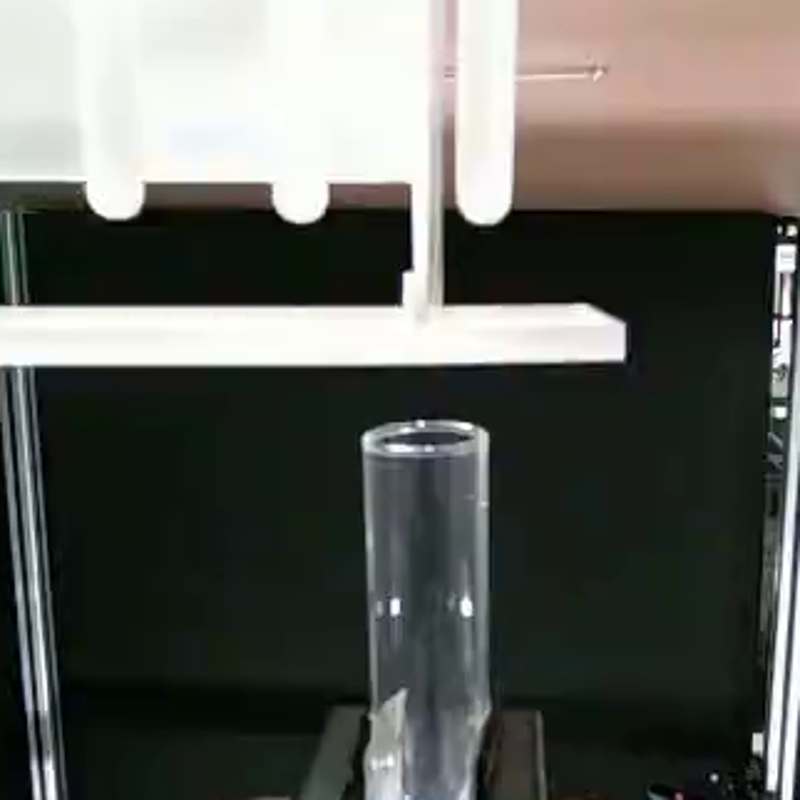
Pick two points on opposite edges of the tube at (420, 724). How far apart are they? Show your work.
Real span: about 1.7 cm
Opposite edges: (371, 724), (485, 724)
Span in the image = 485 - 371 = 114 px
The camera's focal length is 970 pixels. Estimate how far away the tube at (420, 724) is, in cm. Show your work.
Depth = focal length * real span / span in the image = 970 * 1.7 / 114 = 14.5 cm
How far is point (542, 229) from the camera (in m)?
1.36
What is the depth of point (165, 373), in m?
1.43
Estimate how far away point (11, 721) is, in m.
1.49
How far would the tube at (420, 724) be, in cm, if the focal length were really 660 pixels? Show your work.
Depth = focal length * real span / span in the image = 660 * 1.7 / 114 = 9.8 cm
